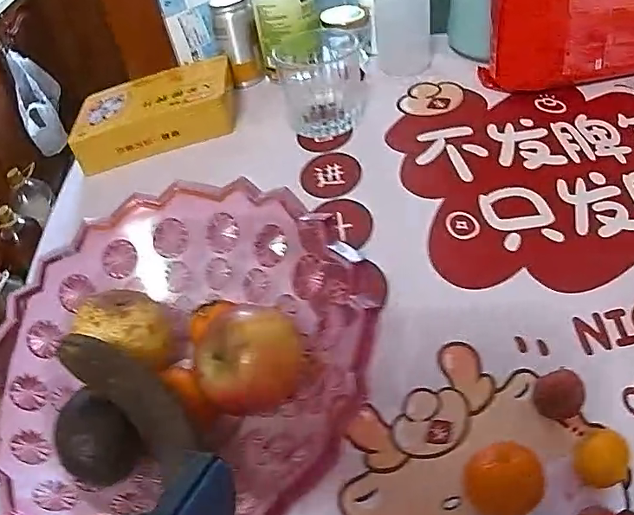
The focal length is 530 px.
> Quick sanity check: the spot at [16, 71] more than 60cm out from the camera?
Yes
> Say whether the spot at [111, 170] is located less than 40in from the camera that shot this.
Yes
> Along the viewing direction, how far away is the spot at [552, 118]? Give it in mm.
498mm
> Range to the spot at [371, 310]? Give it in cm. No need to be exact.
29cm
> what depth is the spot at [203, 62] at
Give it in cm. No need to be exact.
58cm
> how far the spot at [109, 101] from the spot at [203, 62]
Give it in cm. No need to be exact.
12cm
